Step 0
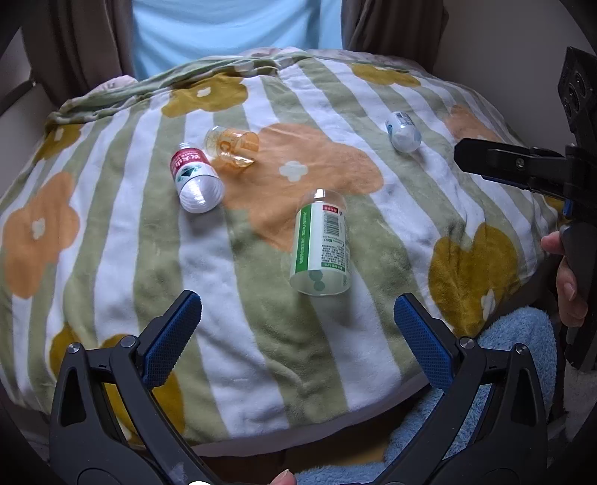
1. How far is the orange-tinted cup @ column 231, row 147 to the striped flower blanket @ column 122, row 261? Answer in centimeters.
about 22.9 centimetres
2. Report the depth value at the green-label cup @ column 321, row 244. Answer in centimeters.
about 21.3 centimetres
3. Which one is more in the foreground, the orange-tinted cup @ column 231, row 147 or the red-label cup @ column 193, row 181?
the red-label cup
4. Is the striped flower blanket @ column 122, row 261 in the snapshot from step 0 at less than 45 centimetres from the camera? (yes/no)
yes
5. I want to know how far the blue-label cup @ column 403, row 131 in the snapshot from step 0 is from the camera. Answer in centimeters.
about 36.0 centimetres
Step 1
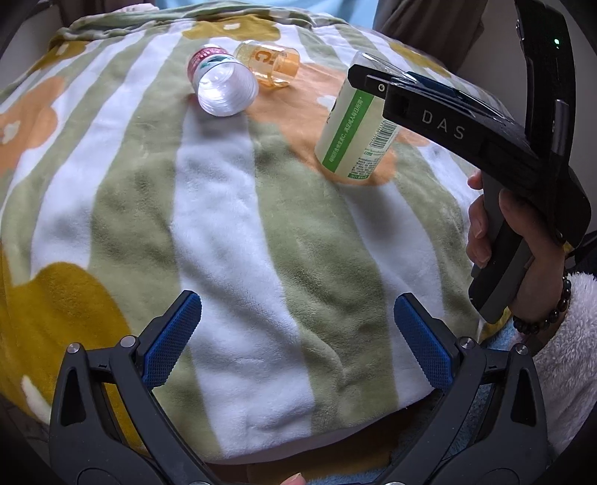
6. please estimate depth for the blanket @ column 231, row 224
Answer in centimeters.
about 14.9 centimetres
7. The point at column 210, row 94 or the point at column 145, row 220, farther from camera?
the point at column 210, row 94
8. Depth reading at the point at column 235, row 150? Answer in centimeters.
about 18.5 centimetres
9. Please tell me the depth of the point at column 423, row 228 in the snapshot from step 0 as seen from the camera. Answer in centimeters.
about 28.6 centimetres
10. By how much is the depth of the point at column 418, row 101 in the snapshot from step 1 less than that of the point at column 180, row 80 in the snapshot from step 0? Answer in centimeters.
45.6 centimetres
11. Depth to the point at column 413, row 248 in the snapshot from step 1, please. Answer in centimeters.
about 17.3 centimetres
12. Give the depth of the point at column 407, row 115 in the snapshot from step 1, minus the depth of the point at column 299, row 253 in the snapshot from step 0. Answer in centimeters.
-13.1 centimetres
